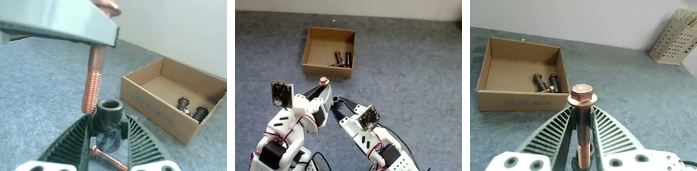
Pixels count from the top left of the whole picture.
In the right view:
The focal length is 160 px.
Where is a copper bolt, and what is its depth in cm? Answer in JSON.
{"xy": [583, 124], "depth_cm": 12.2}
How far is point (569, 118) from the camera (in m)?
0.115
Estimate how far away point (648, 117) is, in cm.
41.9
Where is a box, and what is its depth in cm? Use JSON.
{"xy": [509, 71], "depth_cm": 35.5}
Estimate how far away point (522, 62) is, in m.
0.382
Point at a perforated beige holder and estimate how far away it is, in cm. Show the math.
Position in the image: (677, 37)
Edge pixels: (663, 63), (688, 26)
Size in pixels = sqrt((688 - 663)^2 + (63 - 26)^2) = 45 px
Actual size: about 15.9 cm
Distance from the camera = focal length * actual size / size in pixels = 160 * 15.9 / 45 = 56.5 cm
